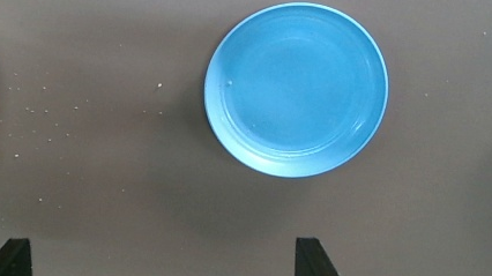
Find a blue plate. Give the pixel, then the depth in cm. (297, 89), 51cm
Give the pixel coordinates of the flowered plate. no flowered plate in this image
